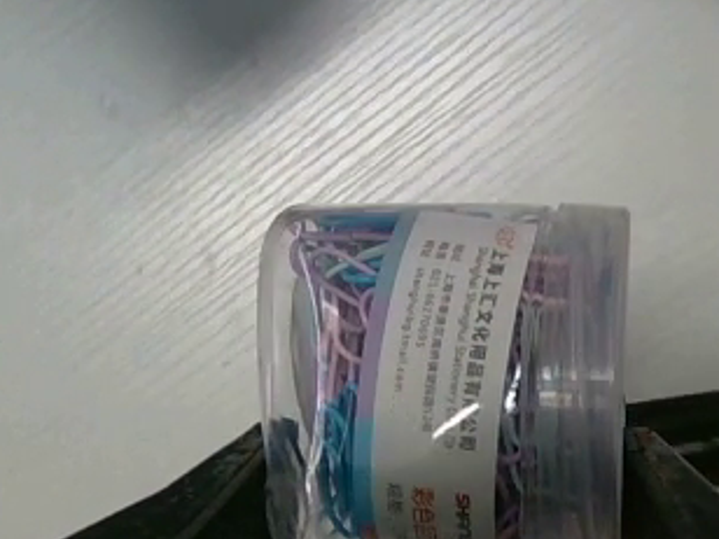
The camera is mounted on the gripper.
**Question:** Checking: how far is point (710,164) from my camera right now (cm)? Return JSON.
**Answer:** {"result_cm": 24.6}

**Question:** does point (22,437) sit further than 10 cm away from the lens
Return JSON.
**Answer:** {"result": true}

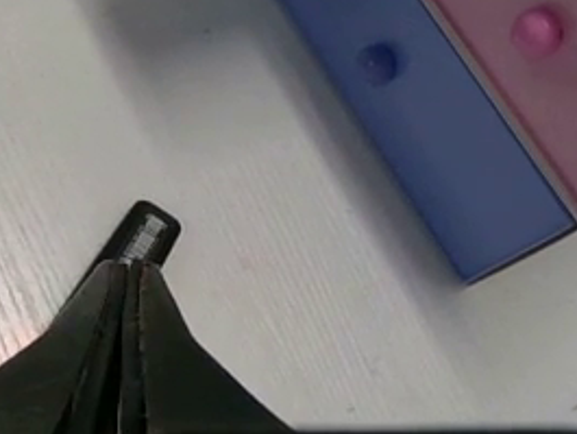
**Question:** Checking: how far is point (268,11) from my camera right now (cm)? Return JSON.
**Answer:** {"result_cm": 46.2}

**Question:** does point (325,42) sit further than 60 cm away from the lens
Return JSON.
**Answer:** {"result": false}

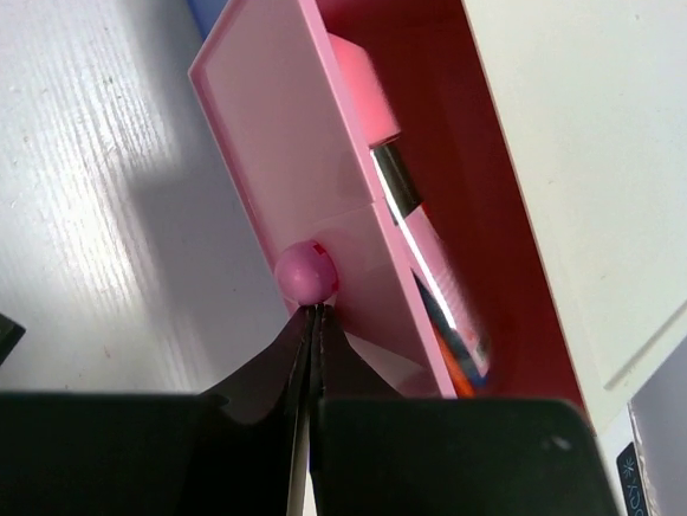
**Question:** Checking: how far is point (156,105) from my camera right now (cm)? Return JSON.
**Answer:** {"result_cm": 22.6}

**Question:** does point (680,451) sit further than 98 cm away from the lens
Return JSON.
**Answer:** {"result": false}

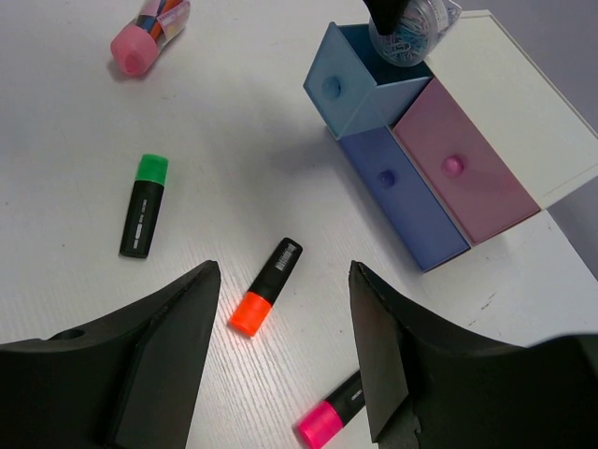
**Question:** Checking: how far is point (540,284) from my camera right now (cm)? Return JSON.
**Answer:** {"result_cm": 48.8}

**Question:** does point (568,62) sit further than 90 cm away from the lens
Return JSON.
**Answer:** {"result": false}

